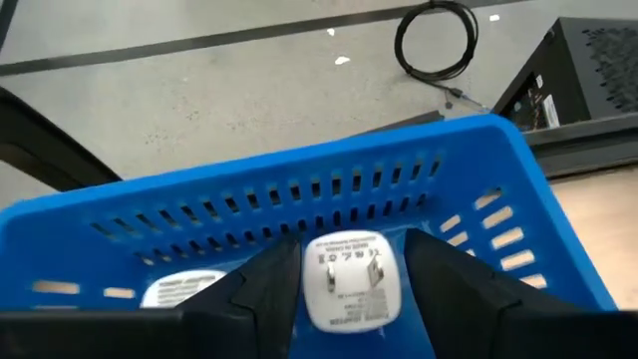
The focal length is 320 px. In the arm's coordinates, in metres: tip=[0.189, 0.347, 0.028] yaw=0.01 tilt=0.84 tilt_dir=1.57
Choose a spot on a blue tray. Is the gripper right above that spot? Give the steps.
Blue tray: pixel (298, 179)
Spot straight below the gripper: (351, 239)
Offset right in the picture ≈ -0.018 m
Offset up in the picture ≈ 0.013 m
Picture right, in the arm's axes = (cos(yaw), sin(yaw)) = (cos(0.01), sin(0.01)) = (1.000, 0.010)
Picture up, in the arm's axes = (-sin(yaw), cos(yaw)) = (-0.010, 1.000)
Move = offset right · picture right + offset up · picture up = -0.018 · (1.000, 0.010) + 0.013 · (-0.010, 1.000) = (-0.018, 0.013) m
Target = tip + move = (0.189, 0.347) + (-0.018, 0.013) = (0.171, 0.360) m
Length of the move = √((-0.018)² + 0.013²) = 0.022 m
Lined up (within 0.02 m)? 0.022 ≥ 0.02, so no
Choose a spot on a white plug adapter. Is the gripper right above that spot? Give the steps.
White plug adapter: pixel (343, 279)
Spot straight below the gripper: (351, 239)
Offset right in the picture ≈ -0.004 m
Offset up in the picture ≈ -0.014 m
Picture right, in the arm's axes = (cos(yaw), sin(yaw)) = (cos(0.01), sin(0.01)) = (1.000, 0.010)
Picture up, in the arm's axes = (-sin(yaw), cos(yaw)) = (-0.010, 1.000)
Move = offset right · picture right + offset up · picture up = -0.004 · (1.000, 0.010) + (-0.014) · (-0.010, 1.000) = (-0.004, -0.014) m
Target = tip + move = (0.189, 0.347) + (-0.004, -0.014) = (0.185, 0.333) m
Length of the move = √((-0.004)² + (-0.014)²) = 0.015 m
Lined up (within 0.02 m)? 0.015 < 0.02, so yes
